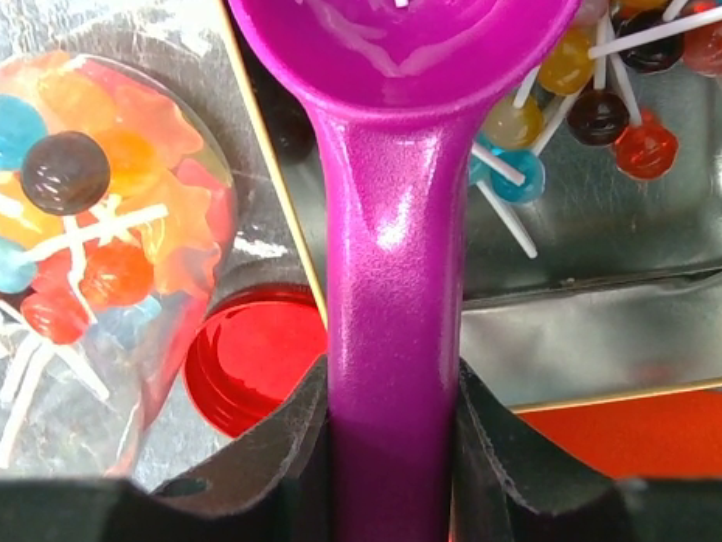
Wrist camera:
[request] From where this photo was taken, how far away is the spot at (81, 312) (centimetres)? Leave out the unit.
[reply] 13.9
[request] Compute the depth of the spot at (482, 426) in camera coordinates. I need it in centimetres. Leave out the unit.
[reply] 10.0
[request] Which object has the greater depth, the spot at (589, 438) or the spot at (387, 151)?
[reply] spot at (589, 438)
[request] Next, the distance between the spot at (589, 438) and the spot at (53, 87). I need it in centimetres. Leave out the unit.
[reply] 17.7
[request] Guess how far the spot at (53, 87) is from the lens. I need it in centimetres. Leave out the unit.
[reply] 13.2
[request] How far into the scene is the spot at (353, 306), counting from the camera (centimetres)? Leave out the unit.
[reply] 10.3
